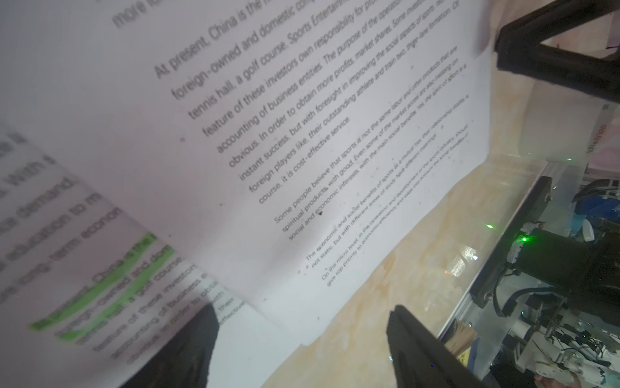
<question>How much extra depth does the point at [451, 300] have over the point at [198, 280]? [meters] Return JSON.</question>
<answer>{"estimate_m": 0.185}</answer>
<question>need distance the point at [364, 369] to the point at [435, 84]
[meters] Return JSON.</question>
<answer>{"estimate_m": 0.223}</answer>
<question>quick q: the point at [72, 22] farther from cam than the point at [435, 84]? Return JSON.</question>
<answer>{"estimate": false}</answer>
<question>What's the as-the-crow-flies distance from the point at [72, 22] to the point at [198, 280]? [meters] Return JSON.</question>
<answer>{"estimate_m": 0.081}</answer>
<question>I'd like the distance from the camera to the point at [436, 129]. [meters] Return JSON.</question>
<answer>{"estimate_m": 0.141}</answer>
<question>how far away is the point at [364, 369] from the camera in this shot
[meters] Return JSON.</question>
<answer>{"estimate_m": 0.199}</answer>
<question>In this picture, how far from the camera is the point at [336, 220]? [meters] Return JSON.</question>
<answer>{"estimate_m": 0.119}</answer>
